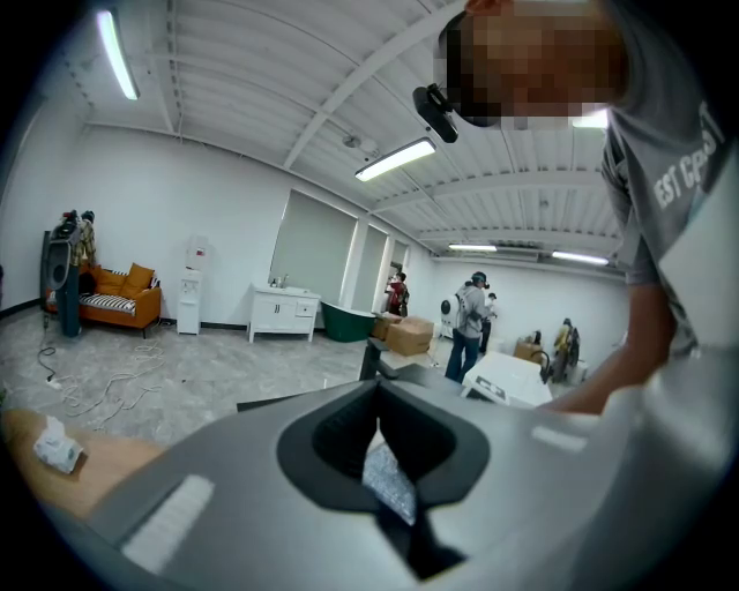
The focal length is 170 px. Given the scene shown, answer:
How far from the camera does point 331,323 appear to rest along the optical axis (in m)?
3.05

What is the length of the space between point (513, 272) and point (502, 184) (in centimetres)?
314.9

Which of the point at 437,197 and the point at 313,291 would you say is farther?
the point at 313,291

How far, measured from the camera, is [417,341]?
326.1cm

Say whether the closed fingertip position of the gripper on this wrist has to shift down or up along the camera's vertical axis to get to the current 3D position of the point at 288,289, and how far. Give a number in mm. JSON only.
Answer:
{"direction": "up", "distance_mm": 153}

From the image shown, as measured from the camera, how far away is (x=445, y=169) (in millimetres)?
1999

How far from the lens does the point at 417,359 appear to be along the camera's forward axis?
3.07 metres

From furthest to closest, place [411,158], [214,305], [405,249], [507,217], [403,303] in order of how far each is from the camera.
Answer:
1. [405,249]
2. [403,303]
3. [507,217]
4. [214,305]
5. [411,158]

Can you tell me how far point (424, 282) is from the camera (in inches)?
200.89

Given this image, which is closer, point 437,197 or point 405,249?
point 437,197

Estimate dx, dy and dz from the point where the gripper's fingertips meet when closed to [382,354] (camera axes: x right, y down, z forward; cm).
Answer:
(13.4, 101.6, 288.3)

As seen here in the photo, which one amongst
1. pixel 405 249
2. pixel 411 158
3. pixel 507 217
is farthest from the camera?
pixel 405 249

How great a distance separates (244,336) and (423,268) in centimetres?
461.9

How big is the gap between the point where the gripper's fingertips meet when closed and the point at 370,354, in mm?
487

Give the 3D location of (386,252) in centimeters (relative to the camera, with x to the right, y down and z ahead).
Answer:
(29.4, -110.0, 437.7)

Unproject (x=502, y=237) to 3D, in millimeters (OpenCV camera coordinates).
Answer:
(2683, -1214, 3071)

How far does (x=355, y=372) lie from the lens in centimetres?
215.7

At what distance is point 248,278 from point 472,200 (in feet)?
12.89

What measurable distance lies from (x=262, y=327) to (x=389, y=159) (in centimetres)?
275.3

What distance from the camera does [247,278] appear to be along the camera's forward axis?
2422 mm

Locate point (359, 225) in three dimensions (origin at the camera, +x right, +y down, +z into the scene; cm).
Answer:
(-33.5, -154.2, 369.6)

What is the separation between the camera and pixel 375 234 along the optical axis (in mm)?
4103

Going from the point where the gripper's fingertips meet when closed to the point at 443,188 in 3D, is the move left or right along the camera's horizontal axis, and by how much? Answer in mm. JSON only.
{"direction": "right", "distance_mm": 1050}

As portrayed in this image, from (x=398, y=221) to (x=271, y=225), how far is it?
9.155 feet

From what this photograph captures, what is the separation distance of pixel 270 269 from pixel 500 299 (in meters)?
5.42

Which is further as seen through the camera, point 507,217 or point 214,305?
point 507,217

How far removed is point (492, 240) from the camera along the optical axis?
3799mm
